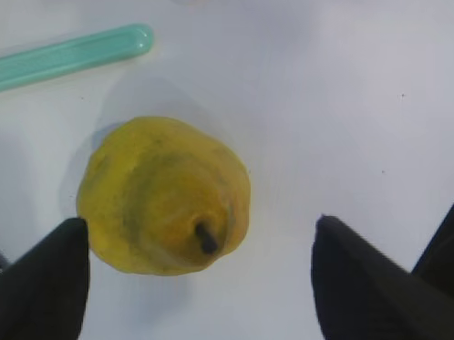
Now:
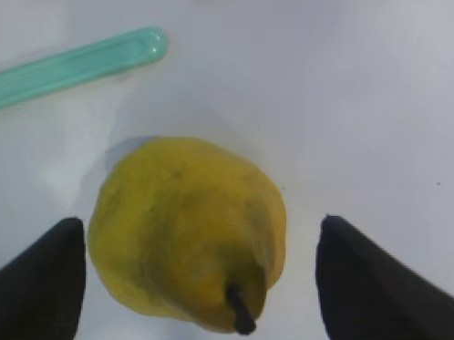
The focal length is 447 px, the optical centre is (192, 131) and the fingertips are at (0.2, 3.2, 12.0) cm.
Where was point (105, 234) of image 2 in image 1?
[93, 193]
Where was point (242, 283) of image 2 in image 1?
[209, 222]
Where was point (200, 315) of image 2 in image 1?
[172, 249]
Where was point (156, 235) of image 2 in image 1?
[138, 189]
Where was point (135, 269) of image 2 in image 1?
[119, 219]
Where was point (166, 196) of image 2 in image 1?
[147, 158]
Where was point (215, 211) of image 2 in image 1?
[189, 169]
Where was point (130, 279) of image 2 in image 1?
[114, 229]
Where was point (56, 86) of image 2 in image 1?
[52, 70]
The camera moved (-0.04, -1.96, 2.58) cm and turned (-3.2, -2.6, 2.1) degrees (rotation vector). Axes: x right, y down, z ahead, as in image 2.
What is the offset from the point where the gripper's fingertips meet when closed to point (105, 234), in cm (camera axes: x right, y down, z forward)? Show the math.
Same point in image 1: (93, 193)
Lens distortion: small
With the camera's turn undone = (93, 193) rotated by (3.2, 2.6, -2.1) degrees = (116, 170)
Parallax in y = 170 - 234 = -64 px
Pixels from centre = 170 - 131 = 39 px
Depth = (focal length * move down - pixels from centre * move ahead) / parallax = (447 * (-1.96) - 39 * 2.58) / (-64) = (-876.12 - 100.62) / (-64) = -976.74 / (-64) = 15.3 cm
Right of the camera = (x - centre x) * depth / focal length = (105 - 192) * 15.3 / 447 = -3.0 cm
Down from the camera = (y - centre y) * depth / focal length = (234 - 131) * 15.3 / 447 = 3.5 cm
From the fingertips = (right, down, depth) - fingertips = (-3.0, 3.5, 15.3) - (0.2, 3.2, 12.0) = (-3.2, 0.3, 3.3) cm
Would closing now pinch that exact spot? no
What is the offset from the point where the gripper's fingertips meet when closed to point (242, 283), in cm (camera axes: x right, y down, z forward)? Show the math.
Same point in image 1: (209, 222)
Lens distortion: small
With the camera's turn undone = (209, 222) rotated by (3.2, 2.6, -2.1) degrees = (232, 195)
Parallax in y = 195 - 283 = -88 px
Pixels from centre = 195 - 131 = 64 px
Depth = (focal length * move down - pixels from centre * move ahead) / parallax = (447 * (-1.96) - 64 * 2.58) / (-88) = (-876.12 - 165.12) / (-88) = -1041.24 / (-88) = 11.8 cm
Right of the camera = (x - centre x) * depth / focal length = (242 - 192) * 11.8 / 447 = 1.3 cm
Down from the camera = (y - centre y) * depth / focal length = (283 - 131) * 11.8 / 447 = 4.0 cm
From the fingertips = (right, down, depth) - fingertips = (1.3, 4.0, 11.8) - (0.2, 3.2, 12.0) = (1.1, 0.8, -0.2) cm
Would closing now pinch that exact spot? yes
